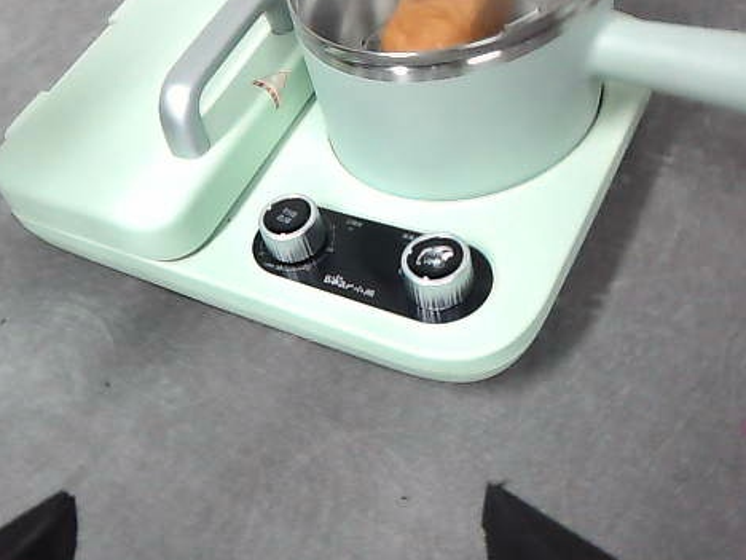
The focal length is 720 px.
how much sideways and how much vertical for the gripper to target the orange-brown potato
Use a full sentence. The end effector points straight at the orange-brown potato after shifting 0.079 m right and 0.095 m up.
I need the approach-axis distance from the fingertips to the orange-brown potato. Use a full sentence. The gripper's remaining advance to be level with the orange-brown potato is 0.274 m.
